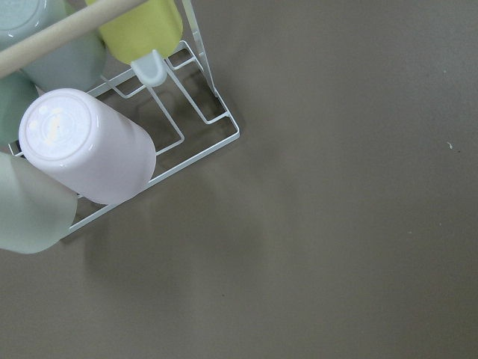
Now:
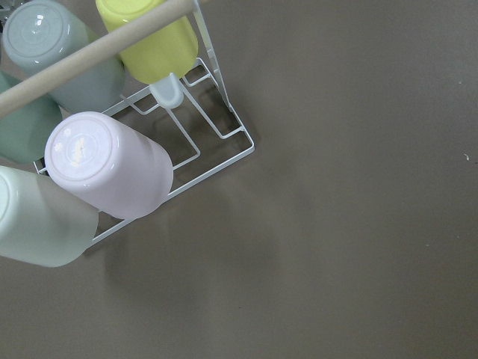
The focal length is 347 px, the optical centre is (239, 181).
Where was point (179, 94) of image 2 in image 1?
[162, 72]
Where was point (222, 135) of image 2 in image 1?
[207, 120]
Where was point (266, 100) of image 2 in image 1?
[252, 86]
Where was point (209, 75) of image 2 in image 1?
[194, 58]
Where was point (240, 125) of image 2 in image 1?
[226, 110]
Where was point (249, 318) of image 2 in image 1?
[232, 306]
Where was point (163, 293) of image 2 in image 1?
[145, 281]
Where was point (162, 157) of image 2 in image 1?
[144, 140]
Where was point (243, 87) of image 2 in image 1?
[228, 71]
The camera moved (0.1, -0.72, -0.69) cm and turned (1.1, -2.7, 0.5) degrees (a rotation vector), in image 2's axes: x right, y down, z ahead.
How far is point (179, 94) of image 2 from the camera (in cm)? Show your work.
Same point in image 1: (162, 72)
Lens distortion: small
Without the rotation = (162, 72) rotated by (-1.1, 2.7, -0.5) degrees = (178, 81)
Disparity in y = 81 − 94 = -13 px
Pixels from centre = 81 − 181 = -100 px
Depth = (focal length × move down − pixels from centre × move ahead) ÷ disparity = (347 × (-0.72) − (-100) × (-0.69)) ÷ (-13) = (-249.84 − 69) ÷ (-13) = -318.84 ÷ (-13) = 24.5 cm
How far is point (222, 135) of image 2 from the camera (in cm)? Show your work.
Same point in image 1: (207, 120)
Lens distortion: small
Without the rotation = (207, 120) rotated by (-1.1, 2.7, -0.5) degrees = (223, 127)
Disparity in y = 127 − 135 = -8 px, too small to triangulate
Estimated depth ≈ 39.7 cm
